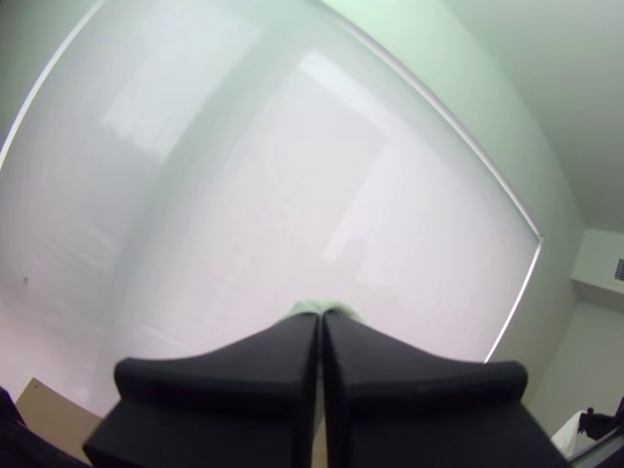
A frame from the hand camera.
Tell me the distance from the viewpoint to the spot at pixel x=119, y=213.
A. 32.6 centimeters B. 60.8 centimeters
B
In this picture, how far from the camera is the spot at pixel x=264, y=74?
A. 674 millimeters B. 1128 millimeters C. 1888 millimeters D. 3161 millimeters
A
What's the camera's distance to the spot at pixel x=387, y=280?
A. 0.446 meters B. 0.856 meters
B
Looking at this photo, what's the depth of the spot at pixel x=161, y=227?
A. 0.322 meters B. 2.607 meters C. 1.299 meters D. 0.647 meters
D
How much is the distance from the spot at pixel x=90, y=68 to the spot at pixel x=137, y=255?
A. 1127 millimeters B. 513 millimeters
B
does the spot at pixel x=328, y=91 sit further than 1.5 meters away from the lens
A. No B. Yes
A
